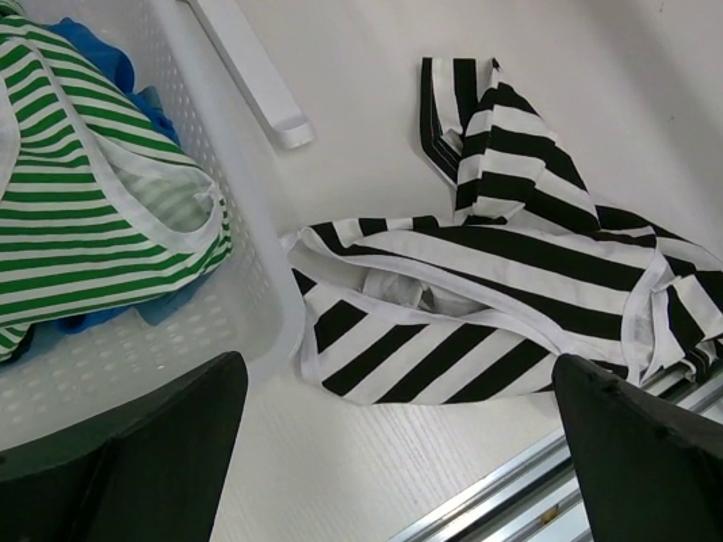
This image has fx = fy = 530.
Query: How much do the fingers need to go left or right to get in line with the white basket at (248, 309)?
Result: 4.5 in left
Query: Moving forward 7.4 in along where it's aimed, does the hand stay short of the striped cloth at (98, 217)?
Result: no
Query: Need to know: does aligning with the striped cloth at (98, 217) require a leftward move of the jaws?
Result: yes
Query: What is the depth value of the white basket?
Result: approx. 14.7 in
